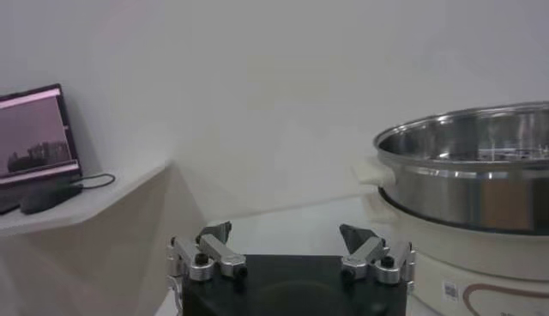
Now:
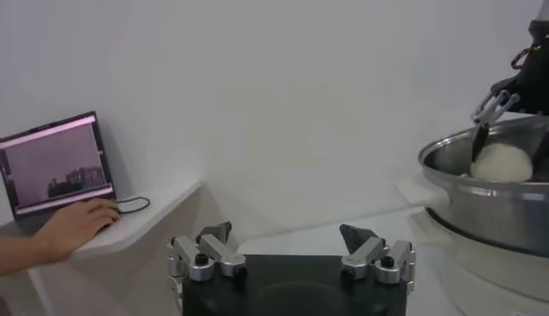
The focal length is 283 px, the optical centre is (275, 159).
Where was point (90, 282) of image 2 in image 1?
[54, 260]
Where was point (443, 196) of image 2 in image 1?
[390, 175]
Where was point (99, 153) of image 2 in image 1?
[65, 128]
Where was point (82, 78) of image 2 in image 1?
[46, 48]
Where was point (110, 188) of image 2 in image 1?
[75, 164]
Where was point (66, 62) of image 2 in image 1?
[27, 29]
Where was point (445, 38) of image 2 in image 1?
[413, 30]
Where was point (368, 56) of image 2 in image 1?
[339, 43]
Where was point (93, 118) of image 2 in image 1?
[58, 91]
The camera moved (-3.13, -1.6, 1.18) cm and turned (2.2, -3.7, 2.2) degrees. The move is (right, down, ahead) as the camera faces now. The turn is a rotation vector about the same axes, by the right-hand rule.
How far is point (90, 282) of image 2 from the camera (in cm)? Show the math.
In image 1: (54, 260)
Lens distortion: small
With the camera's turn undone = (54, 260) rotated by (-2.2, 3.7, -2.2) degrees = (83, 275)
Shift in x = 83 - 90 = -7 px, too small to triangulate
Depth ≈ 89.6 cm
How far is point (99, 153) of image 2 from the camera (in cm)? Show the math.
In image 1: (65, 128)
Lens distortion: small
With the camera's turn undone = (65, 128) rotated by (-2.2, 3.7, -2.2) degrees = (92, 147)
Shift in x = 92 - 99 = -7 px, too small to triangulate
Depth ≈ 77.7 cm
